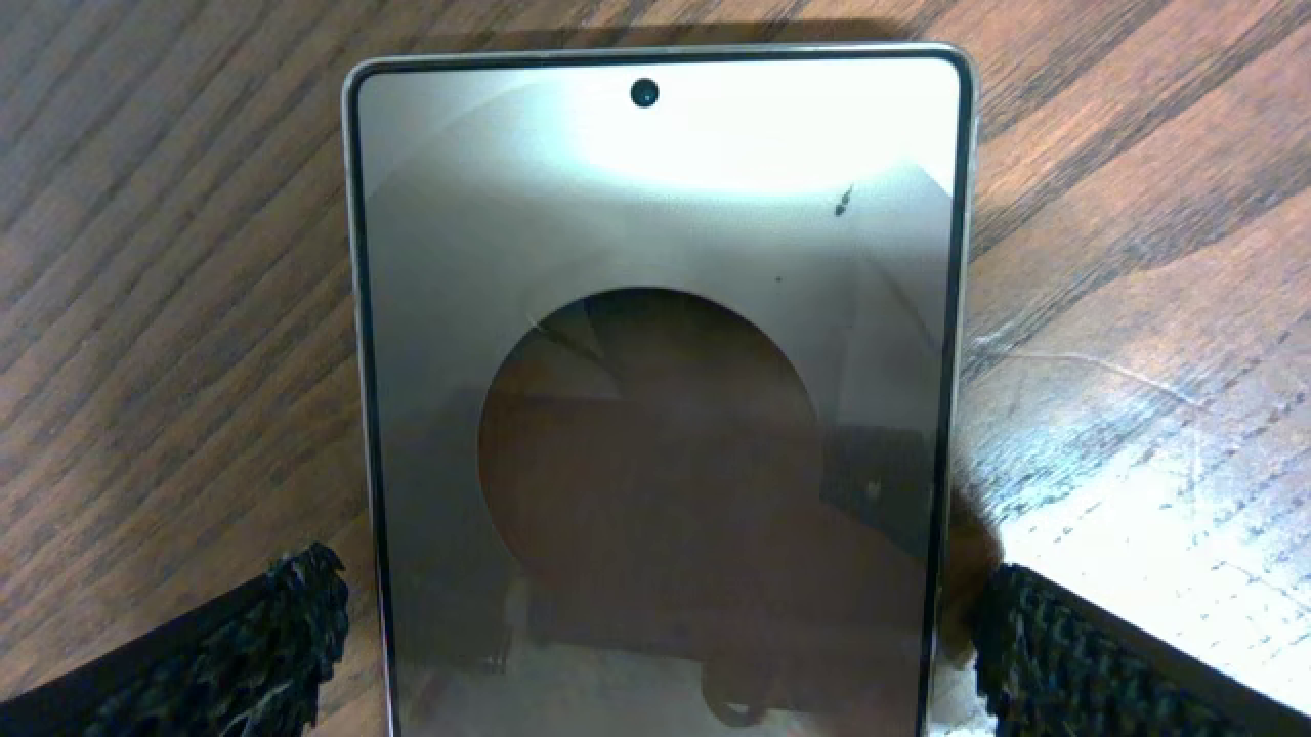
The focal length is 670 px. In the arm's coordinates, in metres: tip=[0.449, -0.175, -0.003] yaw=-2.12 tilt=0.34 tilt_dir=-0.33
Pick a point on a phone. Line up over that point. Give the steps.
Phone: at (656, 666)
Going straight down, the gripper lands at: (653, 604)
Error right in the image ≈ 0.000 m
Error up in the image ≈ -0.008 m
Image right, in the arm's axes = (cos(yaw), sin(yaw)) = (cos(-2.12), sin(-2.12)) = (-0.522, -0.853)
Image up, in the arm's axes = (-sin(yaw), cos(yaw)) = (0.853, -0.522)
Move = error right · image right + error up · image up = 0.000 · (-0.522, -0.853) + (-0.008) · (0.853, -0.522) = (-0.007, 0.004) m
Target = tip + move = (0.449, -0.175) + (-0.007, 0.004) = (0.442, -0.171) m
Distance to move = √((-0.007)² + 0.004²) = 0.008 m
Lined up before moving (within 0.02 m)? 0.008 < 0.02, so yes
